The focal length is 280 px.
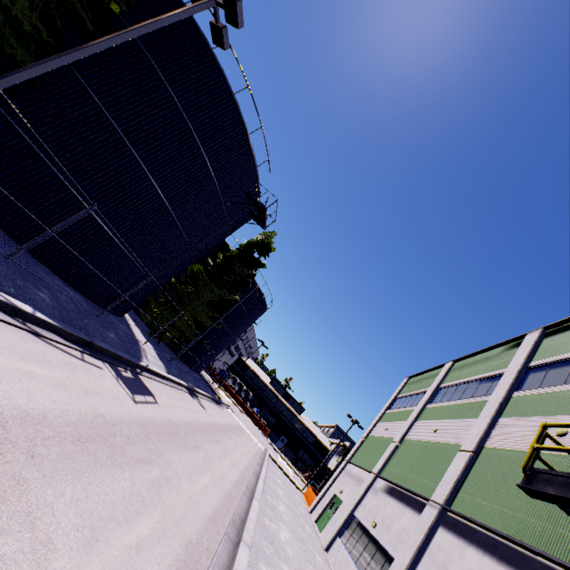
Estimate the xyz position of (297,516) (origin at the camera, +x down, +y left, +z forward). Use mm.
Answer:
(15104, -844, 18625)

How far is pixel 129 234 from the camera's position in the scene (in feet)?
47.5

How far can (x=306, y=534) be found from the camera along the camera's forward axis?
1619 centimetres

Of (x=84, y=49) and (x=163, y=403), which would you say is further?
(x=163, y=403)

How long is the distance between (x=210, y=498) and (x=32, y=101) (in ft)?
51.3

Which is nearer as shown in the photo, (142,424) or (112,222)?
(142,424)

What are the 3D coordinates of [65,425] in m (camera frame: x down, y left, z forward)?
(2.61, 4.08, 5.29)

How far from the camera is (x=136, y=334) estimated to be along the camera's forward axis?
19500 millimetres

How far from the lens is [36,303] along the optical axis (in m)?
8.86

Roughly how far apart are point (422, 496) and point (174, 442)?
10.7 m

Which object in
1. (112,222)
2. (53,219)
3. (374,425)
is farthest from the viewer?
(374,425)

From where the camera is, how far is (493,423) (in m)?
12.3

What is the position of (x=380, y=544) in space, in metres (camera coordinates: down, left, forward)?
(11.76, -4.34, 12.91)

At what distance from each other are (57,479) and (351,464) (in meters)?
25.4

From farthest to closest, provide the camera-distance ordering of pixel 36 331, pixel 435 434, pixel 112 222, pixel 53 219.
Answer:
1. pixel 435 434
2. pixel 112 222
3. pixel 53 219
4. pixel 36 331

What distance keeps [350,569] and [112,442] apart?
45.4ft

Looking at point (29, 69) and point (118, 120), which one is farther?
point (118, 120)

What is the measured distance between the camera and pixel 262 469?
1900 cm

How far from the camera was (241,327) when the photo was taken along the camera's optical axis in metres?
37.0

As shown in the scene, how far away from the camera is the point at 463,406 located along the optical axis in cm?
1562

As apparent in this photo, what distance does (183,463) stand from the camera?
8781mm

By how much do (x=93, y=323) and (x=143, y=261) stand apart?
4.71 meters

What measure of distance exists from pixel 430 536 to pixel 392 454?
8.45 metres
